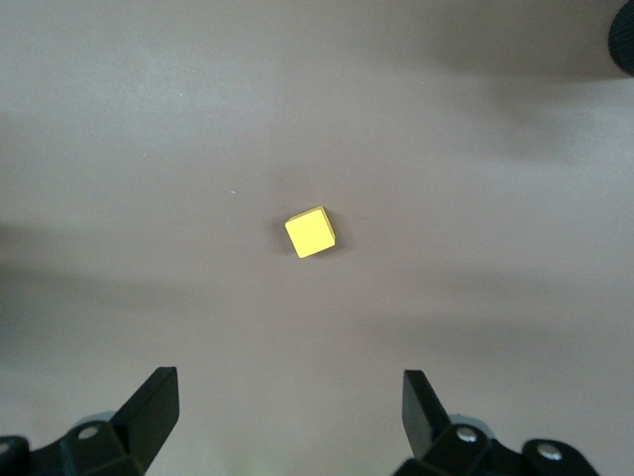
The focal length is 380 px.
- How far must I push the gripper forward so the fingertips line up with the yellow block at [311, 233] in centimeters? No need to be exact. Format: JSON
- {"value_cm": 32}
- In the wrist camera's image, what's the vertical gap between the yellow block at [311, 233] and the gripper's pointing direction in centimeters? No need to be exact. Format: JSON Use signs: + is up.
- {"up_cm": 3}
